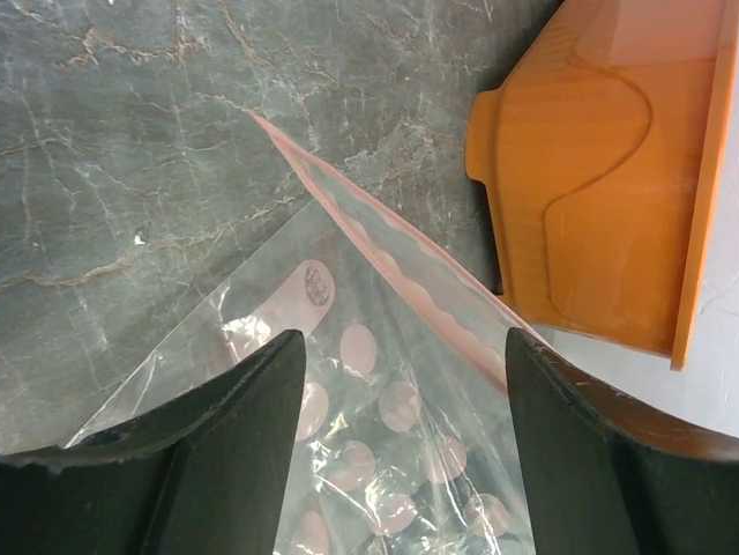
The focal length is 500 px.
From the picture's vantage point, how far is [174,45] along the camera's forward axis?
176mm

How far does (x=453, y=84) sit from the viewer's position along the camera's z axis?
0.35m

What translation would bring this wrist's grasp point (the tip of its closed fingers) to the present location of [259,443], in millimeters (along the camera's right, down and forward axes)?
(-33, 16, -43)

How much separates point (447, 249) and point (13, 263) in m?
0.28

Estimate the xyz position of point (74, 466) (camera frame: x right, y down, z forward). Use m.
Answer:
(-0.028, 0.018, 0.050)

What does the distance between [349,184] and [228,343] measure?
104 millimetres

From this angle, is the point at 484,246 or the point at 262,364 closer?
the point at 262,364

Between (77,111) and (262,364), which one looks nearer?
(262,364)

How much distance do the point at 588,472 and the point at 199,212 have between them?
0.532 ft

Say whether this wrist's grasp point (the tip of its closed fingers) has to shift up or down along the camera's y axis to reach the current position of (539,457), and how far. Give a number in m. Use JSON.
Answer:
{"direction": "down", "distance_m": 0.021}

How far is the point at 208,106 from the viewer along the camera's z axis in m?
0.19

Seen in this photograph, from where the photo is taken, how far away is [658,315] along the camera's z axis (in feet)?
1.15

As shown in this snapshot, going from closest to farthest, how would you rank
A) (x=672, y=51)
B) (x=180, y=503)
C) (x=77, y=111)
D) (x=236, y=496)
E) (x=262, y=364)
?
(x=180, y=503) → (x=236, y=496) → (x=262, y=364) → (x=77, y=111) → (x=672, y=51)

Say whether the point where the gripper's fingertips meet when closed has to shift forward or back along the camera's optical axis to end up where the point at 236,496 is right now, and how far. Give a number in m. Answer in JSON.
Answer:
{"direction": "back", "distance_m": 0.056}

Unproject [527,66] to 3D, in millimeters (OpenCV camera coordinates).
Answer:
(122, -163, 377)

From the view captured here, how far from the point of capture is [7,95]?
14.0 centimetres

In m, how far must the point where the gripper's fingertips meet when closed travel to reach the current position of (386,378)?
0.18

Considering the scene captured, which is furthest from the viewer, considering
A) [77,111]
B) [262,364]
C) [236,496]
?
[77,111]

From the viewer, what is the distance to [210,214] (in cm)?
19.8

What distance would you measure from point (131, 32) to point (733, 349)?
75.6 centimetres

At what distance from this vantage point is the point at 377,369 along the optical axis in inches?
12.23

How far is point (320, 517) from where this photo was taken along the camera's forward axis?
0.28 m

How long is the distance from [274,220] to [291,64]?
6.8 cm

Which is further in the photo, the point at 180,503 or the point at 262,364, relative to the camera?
the point at 262,364

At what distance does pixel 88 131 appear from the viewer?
15.8 centimetres

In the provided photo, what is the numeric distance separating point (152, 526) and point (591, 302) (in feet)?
1.24

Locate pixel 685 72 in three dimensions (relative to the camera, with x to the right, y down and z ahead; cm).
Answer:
(18.8, -12.2, 28.1)
